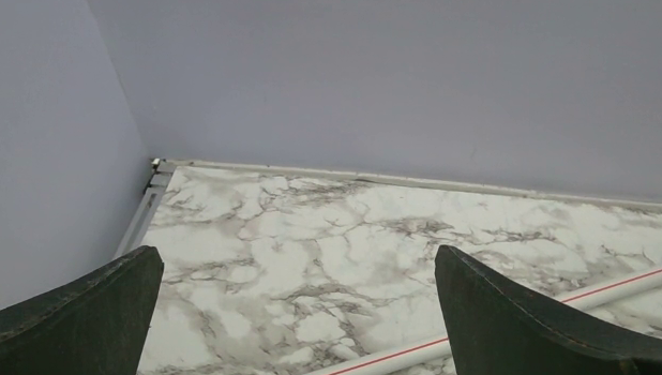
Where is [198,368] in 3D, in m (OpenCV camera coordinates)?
(-0.151, 0.206, 0.520)

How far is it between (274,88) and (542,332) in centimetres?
59.5

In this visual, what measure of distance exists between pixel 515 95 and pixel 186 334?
1.663 feet

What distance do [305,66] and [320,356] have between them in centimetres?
36.2

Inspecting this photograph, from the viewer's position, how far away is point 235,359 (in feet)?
1.736

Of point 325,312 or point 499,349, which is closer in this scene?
point 499,349

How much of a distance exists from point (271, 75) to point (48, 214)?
0.323 metres

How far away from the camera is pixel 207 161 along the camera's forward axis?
0.765 metres

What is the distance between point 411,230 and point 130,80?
457 millimetres

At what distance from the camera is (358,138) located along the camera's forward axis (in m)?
0.692

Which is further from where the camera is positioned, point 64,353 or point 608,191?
point 608,191

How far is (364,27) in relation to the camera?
1.827 ft

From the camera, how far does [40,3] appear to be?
0.489m

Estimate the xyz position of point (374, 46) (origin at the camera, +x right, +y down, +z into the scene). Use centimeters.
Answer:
(5.3, -17.3, 57.5)

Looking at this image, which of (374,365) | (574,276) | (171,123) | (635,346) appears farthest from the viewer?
(171,123)

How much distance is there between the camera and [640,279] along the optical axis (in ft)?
1.934

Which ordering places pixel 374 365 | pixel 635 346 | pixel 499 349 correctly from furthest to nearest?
pixel 374 365, pixel 499 349, pixel 635 346

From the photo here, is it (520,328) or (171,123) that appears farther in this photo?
(171,123)

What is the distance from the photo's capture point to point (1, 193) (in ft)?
1.481

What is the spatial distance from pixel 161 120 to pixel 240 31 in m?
0.219

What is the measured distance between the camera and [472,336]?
11.6 cm

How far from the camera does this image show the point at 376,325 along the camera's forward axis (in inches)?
22.07

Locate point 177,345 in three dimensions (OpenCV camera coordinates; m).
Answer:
(-0.182, 0.187, 0.538)
